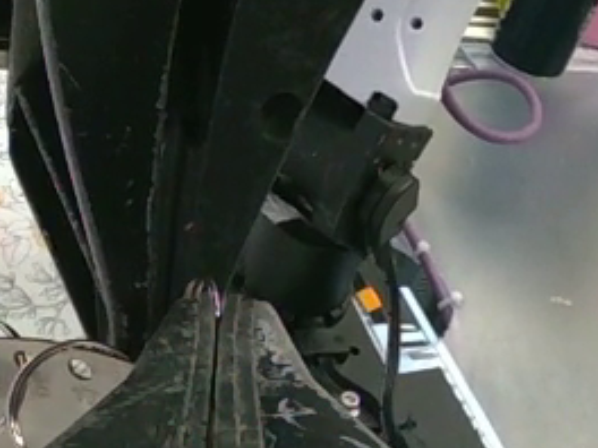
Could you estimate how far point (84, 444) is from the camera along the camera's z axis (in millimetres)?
87

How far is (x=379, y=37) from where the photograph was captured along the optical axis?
43.8 cm

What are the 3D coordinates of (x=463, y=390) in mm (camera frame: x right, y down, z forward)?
(89, 91, 544)

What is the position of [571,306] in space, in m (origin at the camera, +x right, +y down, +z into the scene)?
(0.172, 0.052, 0.630)

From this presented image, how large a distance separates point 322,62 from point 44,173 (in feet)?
0.244

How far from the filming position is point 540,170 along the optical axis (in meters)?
0.745

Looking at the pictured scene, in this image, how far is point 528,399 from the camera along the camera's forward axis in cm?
55.5

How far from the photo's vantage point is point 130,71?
14.1cm

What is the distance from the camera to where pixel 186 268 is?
16.4 cm

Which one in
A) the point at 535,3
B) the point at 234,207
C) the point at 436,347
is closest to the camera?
the point at 234,207

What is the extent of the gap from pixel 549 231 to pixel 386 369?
218mm

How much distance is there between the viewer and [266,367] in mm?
110

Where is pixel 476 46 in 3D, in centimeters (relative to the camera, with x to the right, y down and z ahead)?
(15.8, -16.0, 88.0)

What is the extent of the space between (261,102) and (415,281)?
1.493 ft

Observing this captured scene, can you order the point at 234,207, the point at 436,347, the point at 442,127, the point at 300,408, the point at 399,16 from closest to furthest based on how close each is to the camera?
1. the point at 300,408
2. the point at 234,207
3. the point at 399,16
4. the point at 436,347
5. the point at 442,127

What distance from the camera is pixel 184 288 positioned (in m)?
0.165

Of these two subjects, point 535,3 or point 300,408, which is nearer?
point 300,408

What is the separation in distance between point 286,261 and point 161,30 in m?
0.370

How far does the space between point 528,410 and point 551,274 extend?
0.421 feet

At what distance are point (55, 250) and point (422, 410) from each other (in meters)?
0.356

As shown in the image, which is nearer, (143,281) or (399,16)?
(143,281)

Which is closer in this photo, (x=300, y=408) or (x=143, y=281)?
(x=300, y=408)

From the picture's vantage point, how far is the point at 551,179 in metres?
0.738
